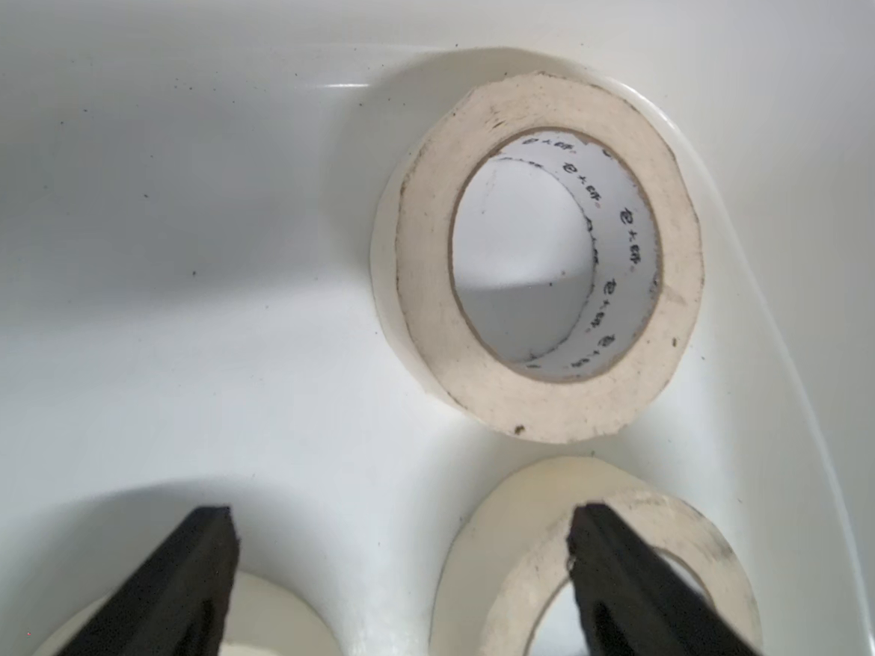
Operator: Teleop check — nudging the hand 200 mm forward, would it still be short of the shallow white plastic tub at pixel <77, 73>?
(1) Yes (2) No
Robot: 2
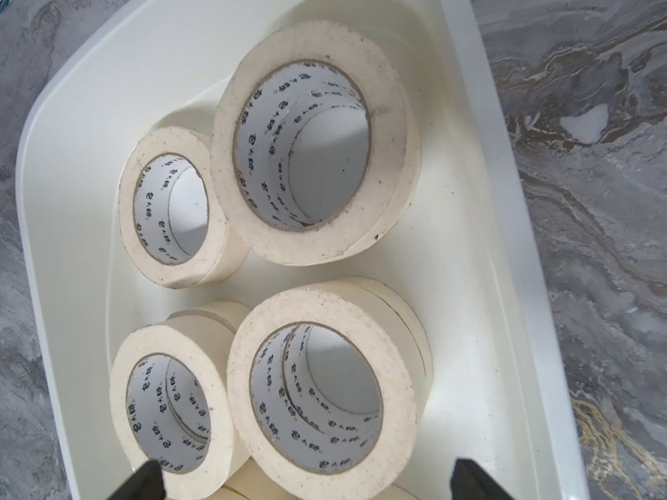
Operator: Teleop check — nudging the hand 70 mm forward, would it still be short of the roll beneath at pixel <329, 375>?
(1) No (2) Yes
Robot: 2
